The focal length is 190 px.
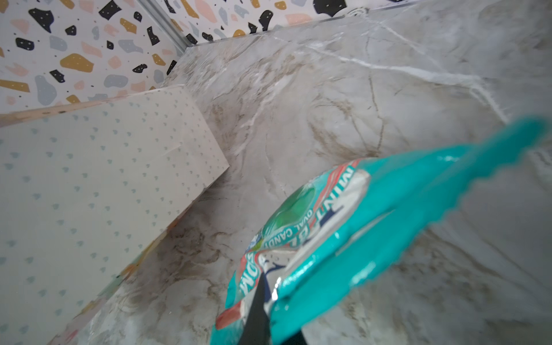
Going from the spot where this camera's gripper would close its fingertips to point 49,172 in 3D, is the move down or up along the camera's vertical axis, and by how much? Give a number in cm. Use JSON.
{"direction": "up", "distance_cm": 5.0}

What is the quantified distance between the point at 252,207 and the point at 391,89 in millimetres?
190

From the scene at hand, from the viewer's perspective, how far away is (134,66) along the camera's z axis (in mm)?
592

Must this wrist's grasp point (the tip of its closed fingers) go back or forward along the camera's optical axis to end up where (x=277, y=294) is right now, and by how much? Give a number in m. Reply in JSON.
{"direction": "back", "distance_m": 0.019}

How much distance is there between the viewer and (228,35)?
52.1 centimetres

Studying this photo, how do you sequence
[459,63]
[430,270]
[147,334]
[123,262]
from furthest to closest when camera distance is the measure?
1. [147,334]
2. [459,63]
3. [123,262]
4. [430,270]

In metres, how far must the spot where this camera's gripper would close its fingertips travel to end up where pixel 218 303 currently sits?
0.135

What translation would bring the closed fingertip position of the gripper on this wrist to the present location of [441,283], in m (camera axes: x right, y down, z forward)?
(0.108, 0.016, 0.026)

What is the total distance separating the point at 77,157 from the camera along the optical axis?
0.138 meters

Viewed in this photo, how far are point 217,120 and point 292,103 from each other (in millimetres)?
148

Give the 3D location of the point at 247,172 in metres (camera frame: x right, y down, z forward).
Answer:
(-0.032, 0.001, 0.252)

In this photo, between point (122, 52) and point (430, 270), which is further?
point (122, 52)

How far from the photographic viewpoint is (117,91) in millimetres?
581

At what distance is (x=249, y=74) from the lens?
358 mm

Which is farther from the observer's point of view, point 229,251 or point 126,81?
point 126,81

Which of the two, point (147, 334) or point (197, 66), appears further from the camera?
point (197, 66)

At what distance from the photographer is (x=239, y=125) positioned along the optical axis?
305 mm

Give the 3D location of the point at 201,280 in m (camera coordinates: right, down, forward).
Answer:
(-0.078, 0.114, 0.215)

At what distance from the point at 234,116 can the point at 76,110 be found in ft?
0.668

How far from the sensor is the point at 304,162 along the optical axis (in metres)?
0.216

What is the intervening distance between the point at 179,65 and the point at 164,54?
0.366ft

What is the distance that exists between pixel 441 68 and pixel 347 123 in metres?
0.094

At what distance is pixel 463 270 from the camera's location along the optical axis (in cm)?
11.8

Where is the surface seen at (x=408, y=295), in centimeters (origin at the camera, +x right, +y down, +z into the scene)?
(8.9, 7.6, 12.6)

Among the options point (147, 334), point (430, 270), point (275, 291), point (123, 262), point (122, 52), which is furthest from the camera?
point (122, 52)

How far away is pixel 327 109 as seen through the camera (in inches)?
9.08

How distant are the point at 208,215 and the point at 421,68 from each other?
28.5 centimetres
